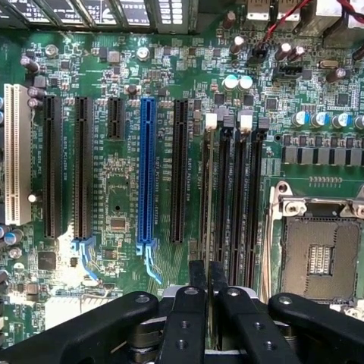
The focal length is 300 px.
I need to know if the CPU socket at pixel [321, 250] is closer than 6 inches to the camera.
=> no
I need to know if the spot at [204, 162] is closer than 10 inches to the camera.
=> yes
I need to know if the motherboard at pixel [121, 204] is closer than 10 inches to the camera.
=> yes
